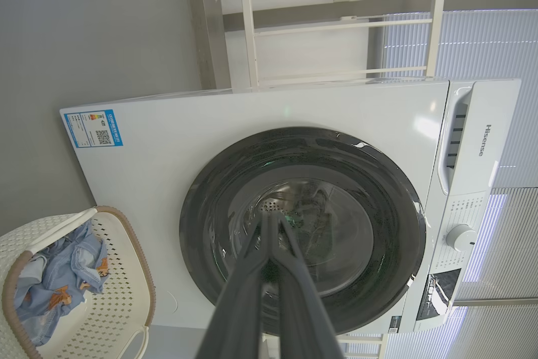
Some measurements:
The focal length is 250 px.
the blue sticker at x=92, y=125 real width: 6.4 centimeters
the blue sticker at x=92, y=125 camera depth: 44.5 centimeters
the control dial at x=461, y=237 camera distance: 45.2 centimeters
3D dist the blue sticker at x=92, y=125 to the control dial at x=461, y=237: 70.0 centimeters
